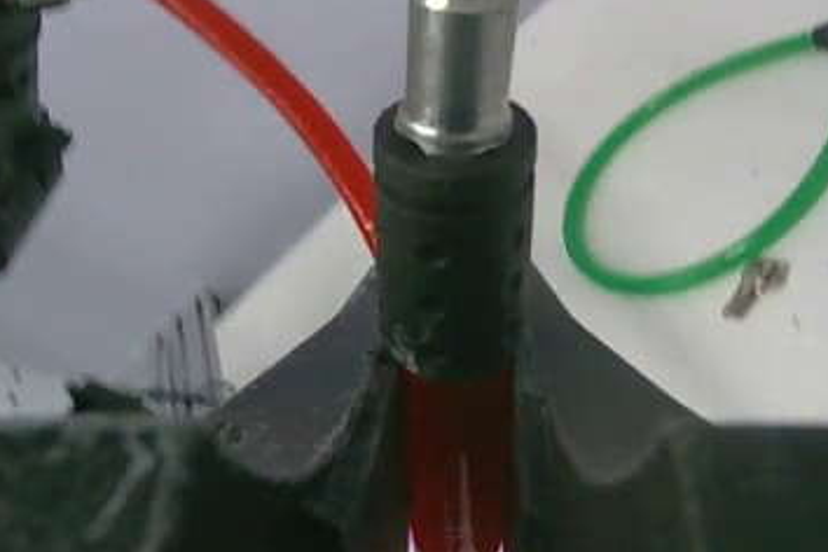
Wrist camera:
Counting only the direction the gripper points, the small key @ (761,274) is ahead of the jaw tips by 19 cm.
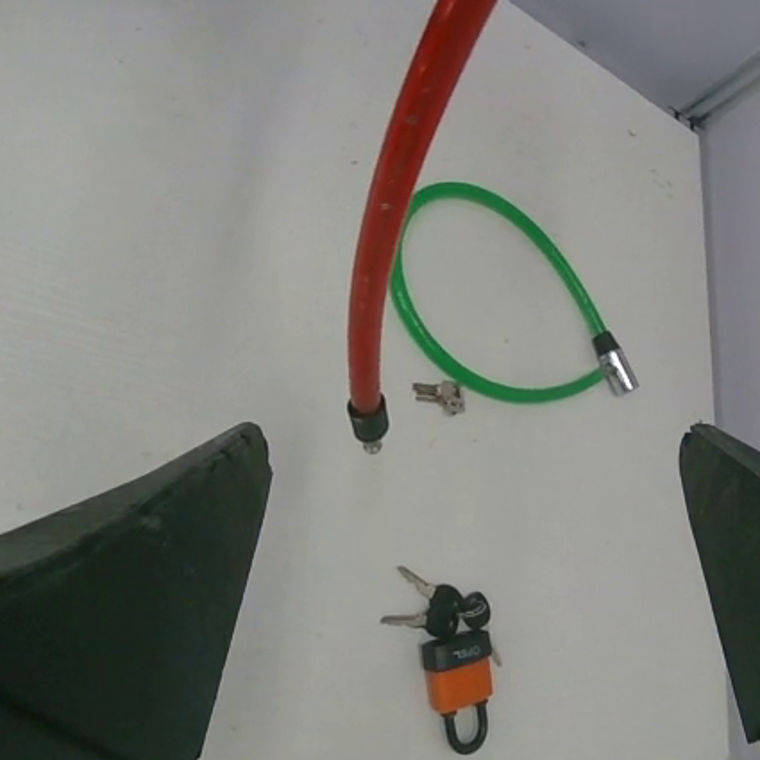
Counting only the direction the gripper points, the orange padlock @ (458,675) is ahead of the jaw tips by 4 cm.
